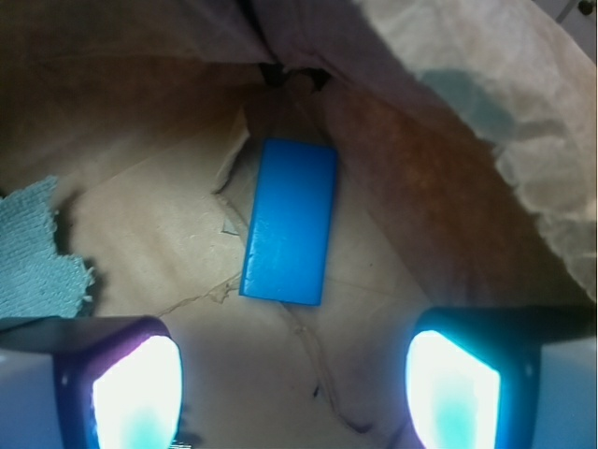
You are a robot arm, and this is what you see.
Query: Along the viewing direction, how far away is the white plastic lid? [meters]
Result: no white plastic lid visible
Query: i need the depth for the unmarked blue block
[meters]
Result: 0.12
